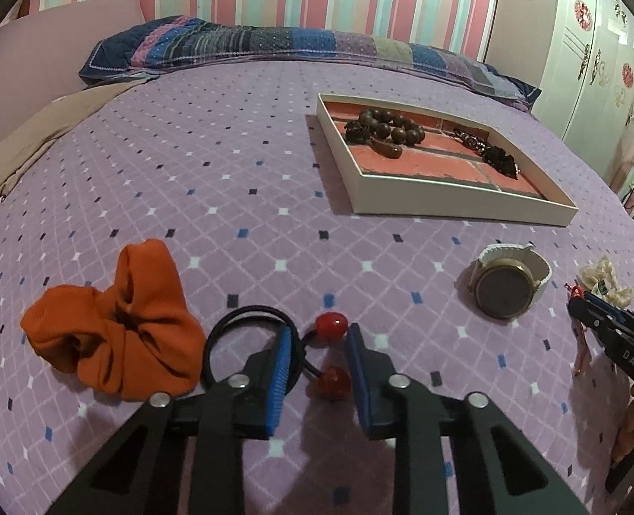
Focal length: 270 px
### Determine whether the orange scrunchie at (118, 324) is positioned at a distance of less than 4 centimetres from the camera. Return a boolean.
False

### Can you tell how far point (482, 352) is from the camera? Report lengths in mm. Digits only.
129

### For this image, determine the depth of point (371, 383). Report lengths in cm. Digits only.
7.7

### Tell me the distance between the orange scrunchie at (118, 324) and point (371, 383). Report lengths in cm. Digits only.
10.4

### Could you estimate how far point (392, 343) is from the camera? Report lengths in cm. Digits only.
12.9

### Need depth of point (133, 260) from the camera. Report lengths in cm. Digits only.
9.3

